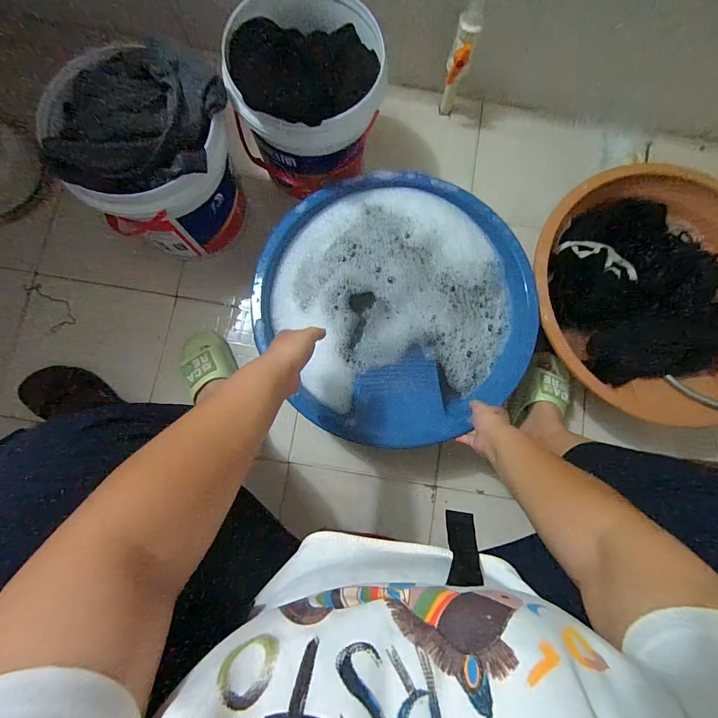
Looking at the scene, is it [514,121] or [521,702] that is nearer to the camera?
[521,702]

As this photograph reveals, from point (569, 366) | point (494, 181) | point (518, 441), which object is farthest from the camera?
point (494, 181)

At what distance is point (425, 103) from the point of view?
2.904ft

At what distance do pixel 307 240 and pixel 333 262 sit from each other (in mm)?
62

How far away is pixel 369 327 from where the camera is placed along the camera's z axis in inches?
25.75

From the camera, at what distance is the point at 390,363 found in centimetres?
64.8

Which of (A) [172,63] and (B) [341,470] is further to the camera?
(B) [341,470]

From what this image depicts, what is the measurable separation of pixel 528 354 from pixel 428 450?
286 millimetres

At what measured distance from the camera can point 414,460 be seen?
0.753 metres

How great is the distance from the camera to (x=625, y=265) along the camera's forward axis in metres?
0.703

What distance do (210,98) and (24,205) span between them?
456 millimetres

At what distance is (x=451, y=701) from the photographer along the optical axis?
173 millimetres

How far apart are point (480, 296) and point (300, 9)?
560 millimetres

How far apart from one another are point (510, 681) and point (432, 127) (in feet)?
3.245

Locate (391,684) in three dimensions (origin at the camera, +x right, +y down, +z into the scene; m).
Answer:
(0.017, 0.164, 0.179)

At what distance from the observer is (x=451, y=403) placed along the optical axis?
0.636 meters

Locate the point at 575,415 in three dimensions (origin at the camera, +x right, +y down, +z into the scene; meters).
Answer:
(0.465, 0.121, 0.764)

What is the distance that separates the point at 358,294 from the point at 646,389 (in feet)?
1.795

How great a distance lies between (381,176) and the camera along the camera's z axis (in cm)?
65.9

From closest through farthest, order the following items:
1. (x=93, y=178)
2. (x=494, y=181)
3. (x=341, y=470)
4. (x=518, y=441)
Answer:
(x=518, y=441), (x=93, y=178), (x=341, y=470), (x=494, y=181)

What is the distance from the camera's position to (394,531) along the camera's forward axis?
709 mm

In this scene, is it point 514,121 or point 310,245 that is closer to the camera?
point 310,245

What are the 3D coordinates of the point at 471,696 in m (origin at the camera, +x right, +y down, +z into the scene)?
(0.054, 0.162, 0.171)
